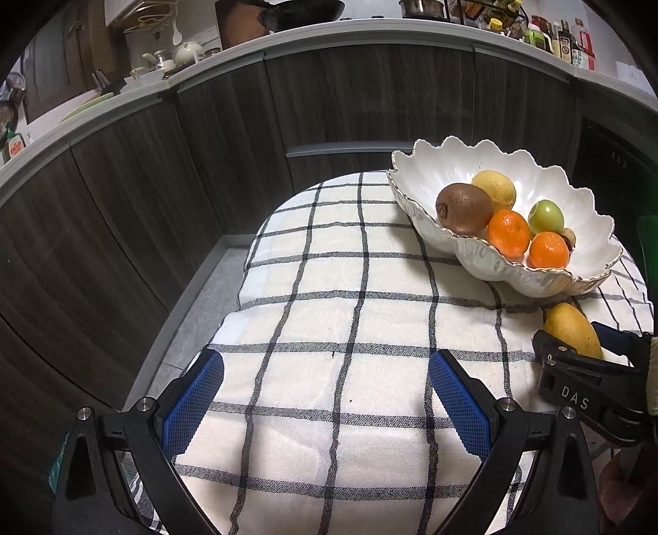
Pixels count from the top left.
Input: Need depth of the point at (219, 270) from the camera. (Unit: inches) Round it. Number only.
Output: 41
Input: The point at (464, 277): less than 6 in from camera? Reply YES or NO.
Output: NO.
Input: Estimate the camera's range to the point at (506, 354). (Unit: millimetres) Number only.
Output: 151
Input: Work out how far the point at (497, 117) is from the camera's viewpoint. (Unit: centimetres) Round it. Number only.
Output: 50
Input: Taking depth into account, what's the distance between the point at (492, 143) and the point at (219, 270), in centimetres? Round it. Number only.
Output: 106
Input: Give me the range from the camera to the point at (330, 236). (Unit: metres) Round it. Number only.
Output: 0.28
